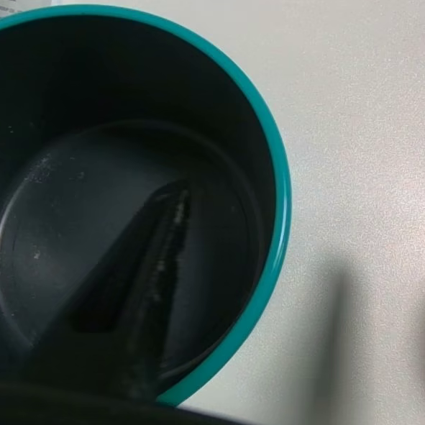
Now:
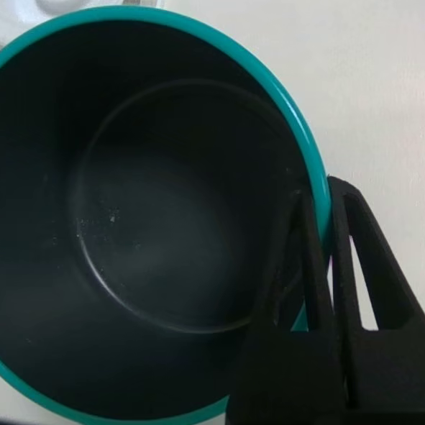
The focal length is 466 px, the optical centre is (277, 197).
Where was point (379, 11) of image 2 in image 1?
[343, 78]
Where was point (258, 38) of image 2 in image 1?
hidden
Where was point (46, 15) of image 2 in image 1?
out of view
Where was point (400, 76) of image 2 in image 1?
[365, 168]
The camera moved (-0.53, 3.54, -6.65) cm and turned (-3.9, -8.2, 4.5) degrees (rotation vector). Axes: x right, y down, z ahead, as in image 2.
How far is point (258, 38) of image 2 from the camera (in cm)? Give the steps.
In image 1: hidden, so can't triangulate
Depth by eye: about 25.5 cm
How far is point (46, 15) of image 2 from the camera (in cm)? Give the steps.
In image 1: out of view, so can't triangulate
Depth by eye: about 26.6 cm
